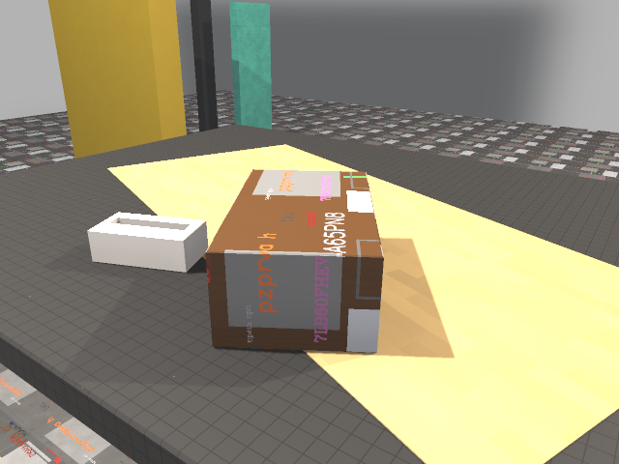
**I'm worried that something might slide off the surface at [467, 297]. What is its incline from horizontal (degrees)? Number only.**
0

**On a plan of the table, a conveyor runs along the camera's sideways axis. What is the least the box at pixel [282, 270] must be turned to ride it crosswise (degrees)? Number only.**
2

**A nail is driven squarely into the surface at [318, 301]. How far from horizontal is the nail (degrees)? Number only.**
0

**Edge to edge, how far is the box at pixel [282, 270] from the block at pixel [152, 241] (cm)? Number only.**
3.6

